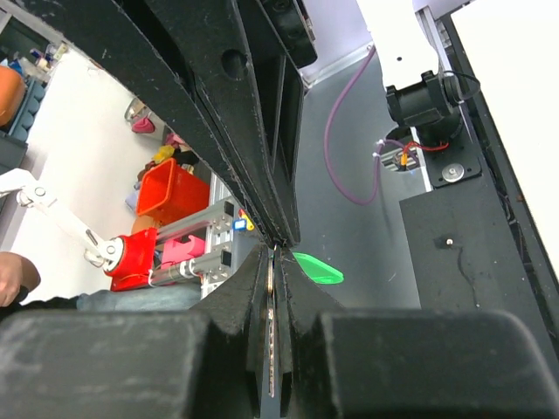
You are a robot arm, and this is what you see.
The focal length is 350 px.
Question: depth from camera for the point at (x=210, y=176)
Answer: 2.23 meters

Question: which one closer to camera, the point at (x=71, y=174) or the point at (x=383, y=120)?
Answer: the point at (x=383, y=120)

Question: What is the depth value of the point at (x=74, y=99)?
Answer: 2.31 meters

